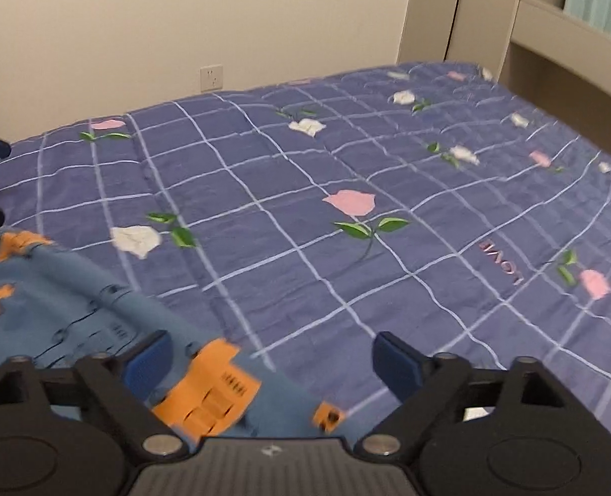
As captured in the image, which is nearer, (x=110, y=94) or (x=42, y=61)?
(x=42, y=61)

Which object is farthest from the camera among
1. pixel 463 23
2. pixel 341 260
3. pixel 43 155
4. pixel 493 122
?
pixel 463 23

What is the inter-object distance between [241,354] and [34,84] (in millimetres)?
1200

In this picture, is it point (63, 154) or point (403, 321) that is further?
point (63, 154)

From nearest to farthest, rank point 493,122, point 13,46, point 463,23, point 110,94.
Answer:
point 493,122, point 13,46, point 110,94, point 463,23

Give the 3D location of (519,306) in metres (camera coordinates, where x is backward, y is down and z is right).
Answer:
(-0.291, 0.051, 0.192)

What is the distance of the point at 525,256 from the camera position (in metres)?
0.34

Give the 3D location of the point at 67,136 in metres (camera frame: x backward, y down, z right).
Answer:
(-0.390, -0.143, -0.300)

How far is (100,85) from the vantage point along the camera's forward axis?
1.02 metres

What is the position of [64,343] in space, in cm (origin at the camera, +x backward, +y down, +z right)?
(-21.2, 6.7, -16.4)

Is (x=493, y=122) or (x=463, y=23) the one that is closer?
(x=493, y=122)

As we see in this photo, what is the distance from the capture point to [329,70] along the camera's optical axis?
4.864 ft

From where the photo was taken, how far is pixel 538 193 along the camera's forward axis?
1.439 feet

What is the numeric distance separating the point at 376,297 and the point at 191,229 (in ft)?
0.53

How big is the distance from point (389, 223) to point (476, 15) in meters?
1.43

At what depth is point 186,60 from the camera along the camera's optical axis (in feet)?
3.73

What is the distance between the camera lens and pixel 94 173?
0.35 meters

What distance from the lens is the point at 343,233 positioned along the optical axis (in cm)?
32.6

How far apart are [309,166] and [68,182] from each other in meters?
0.26

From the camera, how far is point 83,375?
0.07 metres

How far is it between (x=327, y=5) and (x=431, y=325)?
142.9cm

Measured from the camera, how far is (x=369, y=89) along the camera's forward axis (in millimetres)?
604

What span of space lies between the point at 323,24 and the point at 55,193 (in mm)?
1354
